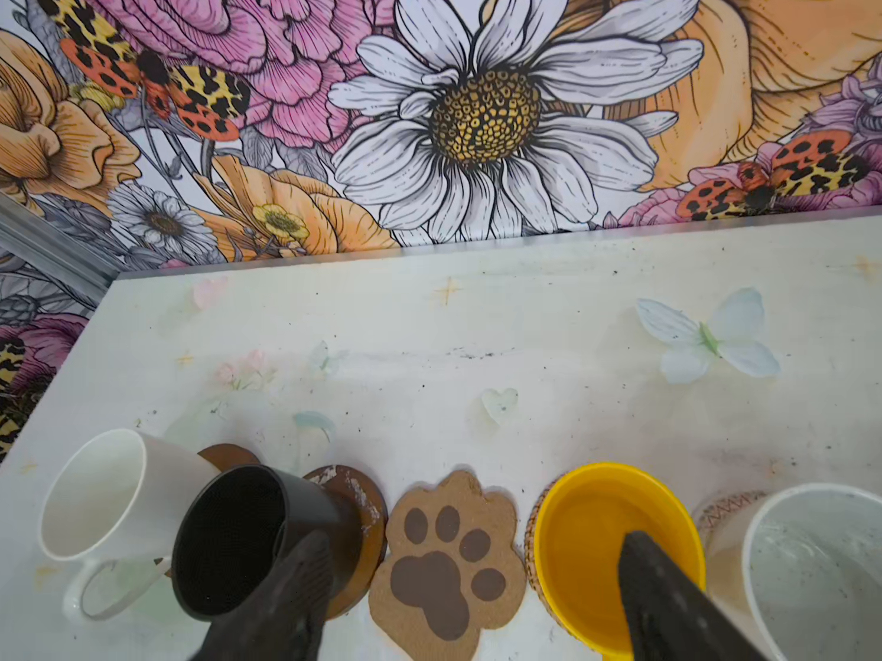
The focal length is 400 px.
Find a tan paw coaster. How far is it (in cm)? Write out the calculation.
Position in the image: (448, 583)
Opposite edges: (389, 552), (524, 587)
Span in the image = √((524 − 389)² + (587 − 552)²) = 139 px
Real span ≈ 10.7 cm
Distance = focal length × real span ÷ span in the image = 400 × 10.7 ÷ 139 = 30.8 cm
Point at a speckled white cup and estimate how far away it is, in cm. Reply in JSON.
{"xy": [835, 578], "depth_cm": 24.0}
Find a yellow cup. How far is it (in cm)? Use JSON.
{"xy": [570, 556], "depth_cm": 27.1}
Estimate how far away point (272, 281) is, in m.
0.505
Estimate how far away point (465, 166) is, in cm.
39.4
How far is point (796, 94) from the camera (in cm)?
30.8
